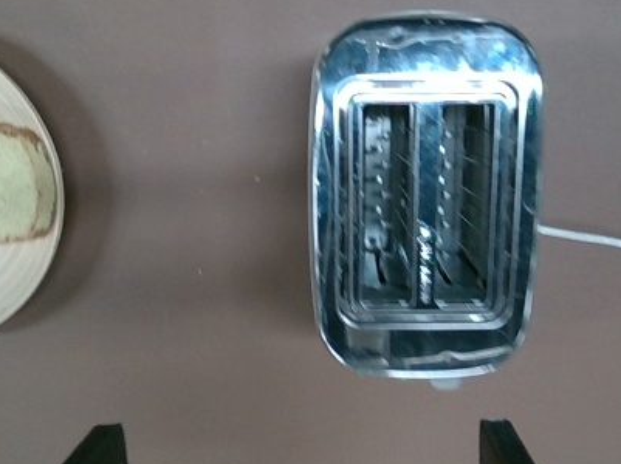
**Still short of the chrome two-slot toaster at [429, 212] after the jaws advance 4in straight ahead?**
Yes.

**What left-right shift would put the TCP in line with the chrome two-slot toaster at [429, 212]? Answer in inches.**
Maybe 2.8in right.

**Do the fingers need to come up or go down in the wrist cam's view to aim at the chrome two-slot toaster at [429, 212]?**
Up, as the camera sees it.

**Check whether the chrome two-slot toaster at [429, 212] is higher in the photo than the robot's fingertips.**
Yes.

